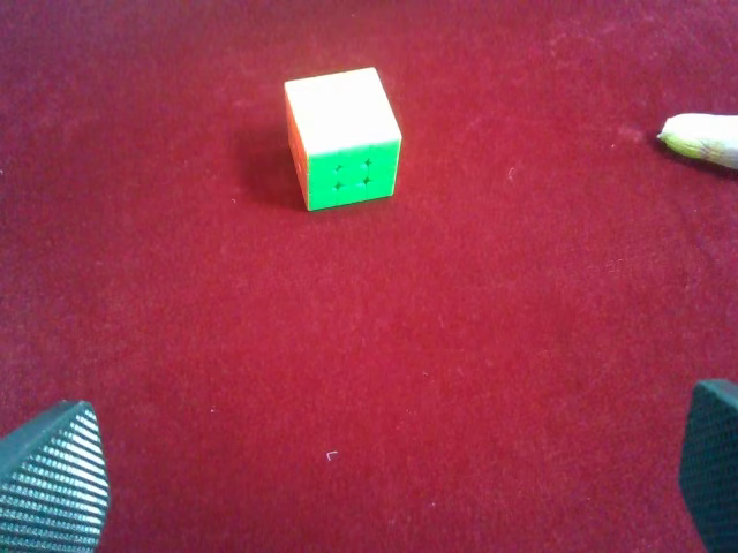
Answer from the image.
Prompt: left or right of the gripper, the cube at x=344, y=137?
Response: Left.

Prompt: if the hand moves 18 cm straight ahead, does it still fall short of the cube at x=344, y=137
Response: Yes.

